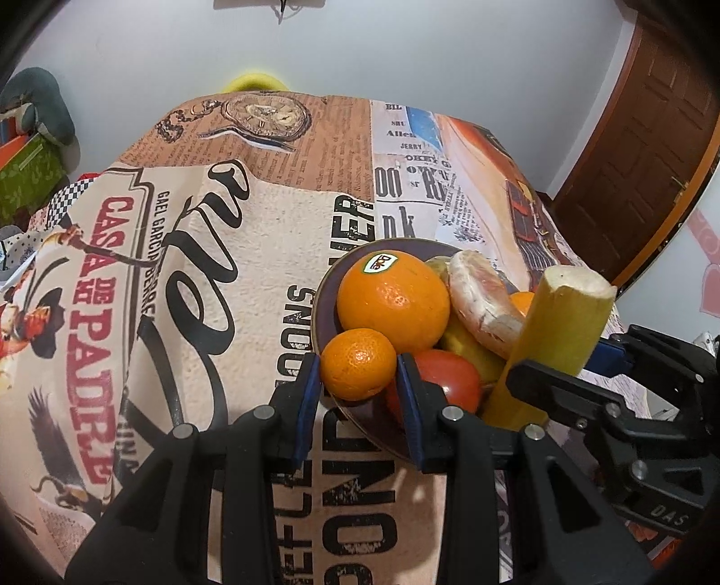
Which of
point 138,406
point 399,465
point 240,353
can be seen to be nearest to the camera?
point 138,406

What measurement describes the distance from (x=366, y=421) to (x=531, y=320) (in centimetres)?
9.0

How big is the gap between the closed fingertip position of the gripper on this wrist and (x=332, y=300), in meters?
0.054

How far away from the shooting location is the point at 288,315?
17.9 cm

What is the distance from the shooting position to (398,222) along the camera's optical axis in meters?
0.269

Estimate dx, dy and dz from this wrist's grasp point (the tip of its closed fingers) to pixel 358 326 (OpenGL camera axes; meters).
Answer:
(-0.001, 0.016, -0.012)

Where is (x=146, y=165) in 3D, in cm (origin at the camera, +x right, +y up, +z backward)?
(-23.7, 13.8, -21.4)

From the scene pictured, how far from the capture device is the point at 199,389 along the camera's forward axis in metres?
0.133

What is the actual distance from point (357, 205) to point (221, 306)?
0.163 metres

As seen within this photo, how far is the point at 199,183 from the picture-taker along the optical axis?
21.1 centimetres

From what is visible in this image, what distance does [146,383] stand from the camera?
4.41 inches

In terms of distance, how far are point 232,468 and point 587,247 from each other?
2.237 meters

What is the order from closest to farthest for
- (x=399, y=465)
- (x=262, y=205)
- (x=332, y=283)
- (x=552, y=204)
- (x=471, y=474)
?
(x=471, y=474) < (x=399, y=465) < (x=332, y=283) < (x=262, y=205) < (x=552, y=204)

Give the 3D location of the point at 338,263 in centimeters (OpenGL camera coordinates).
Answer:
(-1.6, 1.8, -19.4)

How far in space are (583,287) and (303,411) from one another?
0.350 feet

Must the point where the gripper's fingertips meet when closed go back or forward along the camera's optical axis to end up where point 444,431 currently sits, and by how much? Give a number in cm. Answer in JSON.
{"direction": "back", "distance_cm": 5.9}

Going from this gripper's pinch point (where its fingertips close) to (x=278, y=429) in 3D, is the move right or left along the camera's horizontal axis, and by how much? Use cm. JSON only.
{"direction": "left", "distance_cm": 2.4}

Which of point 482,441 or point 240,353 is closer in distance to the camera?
point 482,441

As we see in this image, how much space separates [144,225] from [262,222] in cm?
11.3

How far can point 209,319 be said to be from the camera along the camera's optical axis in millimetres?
161

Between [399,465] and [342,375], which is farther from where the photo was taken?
[399,465]

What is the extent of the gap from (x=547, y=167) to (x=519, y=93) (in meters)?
0.752

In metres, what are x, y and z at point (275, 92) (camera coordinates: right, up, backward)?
(-0.140, 0.323, -0.352)

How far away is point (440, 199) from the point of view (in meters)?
0.297

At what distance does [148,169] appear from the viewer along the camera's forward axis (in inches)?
8.40

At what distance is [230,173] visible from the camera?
0.708 feet

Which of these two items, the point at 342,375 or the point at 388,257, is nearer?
the point at 342,375
